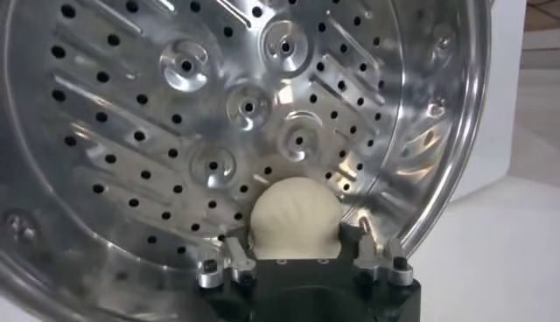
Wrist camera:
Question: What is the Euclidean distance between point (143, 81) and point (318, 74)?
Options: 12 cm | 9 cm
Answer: 12 cm

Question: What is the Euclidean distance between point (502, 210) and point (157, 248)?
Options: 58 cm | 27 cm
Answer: 58 cm

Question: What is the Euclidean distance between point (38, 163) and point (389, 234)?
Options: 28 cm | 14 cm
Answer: 28 cm

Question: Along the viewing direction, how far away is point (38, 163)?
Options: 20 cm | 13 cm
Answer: 20 cm

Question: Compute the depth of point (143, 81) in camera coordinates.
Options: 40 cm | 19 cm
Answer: 19 cm

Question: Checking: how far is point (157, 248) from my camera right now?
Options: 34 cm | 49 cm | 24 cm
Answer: 24 cm

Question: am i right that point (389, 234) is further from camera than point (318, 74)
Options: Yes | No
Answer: Yes

